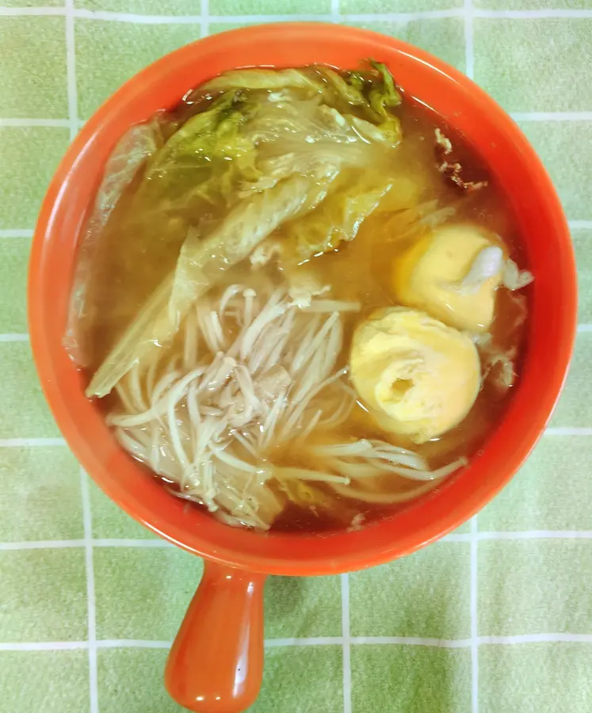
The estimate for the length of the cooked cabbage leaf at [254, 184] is 0.131 m.
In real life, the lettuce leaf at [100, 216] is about 0.073 m long.
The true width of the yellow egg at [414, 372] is 0.040 m.
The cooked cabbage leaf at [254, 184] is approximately 0.058 m in width.
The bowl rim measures 0.151 m across.
